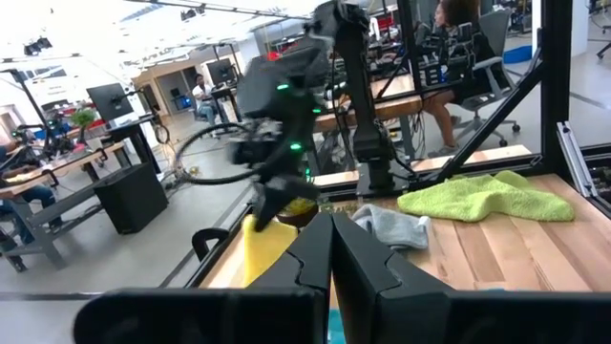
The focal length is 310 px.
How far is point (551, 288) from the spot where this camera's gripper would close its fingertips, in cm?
46.9

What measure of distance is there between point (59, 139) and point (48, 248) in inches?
46.86

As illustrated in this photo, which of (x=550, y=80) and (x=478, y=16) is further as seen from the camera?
(x=478, y=16)

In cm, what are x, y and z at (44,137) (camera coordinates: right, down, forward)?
(-286.7, -41.1, 333.2)

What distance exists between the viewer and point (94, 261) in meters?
2.98

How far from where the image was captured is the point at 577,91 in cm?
360.2

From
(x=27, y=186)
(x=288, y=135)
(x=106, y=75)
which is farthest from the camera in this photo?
(x=106, y=75)

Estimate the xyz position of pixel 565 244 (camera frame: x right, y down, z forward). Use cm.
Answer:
(40.8, 10.9, 48.3)

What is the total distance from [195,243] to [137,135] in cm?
386.5

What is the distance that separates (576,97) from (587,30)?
195.3cm

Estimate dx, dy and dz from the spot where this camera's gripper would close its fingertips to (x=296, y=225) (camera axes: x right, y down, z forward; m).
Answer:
(-0.035, 0.095, 0.597)

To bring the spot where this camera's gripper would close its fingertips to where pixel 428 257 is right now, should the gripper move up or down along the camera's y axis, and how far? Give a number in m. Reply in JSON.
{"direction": "down", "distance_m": 0.126}

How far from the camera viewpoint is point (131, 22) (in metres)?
4.55

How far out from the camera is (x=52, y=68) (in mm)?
4212

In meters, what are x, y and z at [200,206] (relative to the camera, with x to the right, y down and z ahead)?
(-1.238, 0.371, 3.589)

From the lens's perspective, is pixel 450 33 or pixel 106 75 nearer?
pixel 450 33

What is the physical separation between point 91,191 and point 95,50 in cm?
232.3

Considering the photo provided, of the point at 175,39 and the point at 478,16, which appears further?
the point at 175,39

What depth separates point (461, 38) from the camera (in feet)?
6.58

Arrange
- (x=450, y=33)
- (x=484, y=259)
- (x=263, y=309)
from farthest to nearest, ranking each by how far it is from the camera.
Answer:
(x=450, y=33) > (x=484, y=259) > (x=263, y=309)

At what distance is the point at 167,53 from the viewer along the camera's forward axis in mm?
4854

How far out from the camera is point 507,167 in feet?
2.37

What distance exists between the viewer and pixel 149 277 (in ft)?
8.05

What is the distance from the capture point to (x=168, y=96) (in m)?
5.10

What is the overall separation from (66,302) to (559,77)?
3.24 meters

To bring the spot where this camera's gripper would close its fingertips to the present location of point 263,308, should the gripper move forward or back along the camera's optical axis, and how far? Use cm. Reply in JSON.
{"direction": "back", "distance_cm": 7.4}

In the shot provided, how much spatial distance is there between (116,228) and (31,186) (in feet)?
2.97
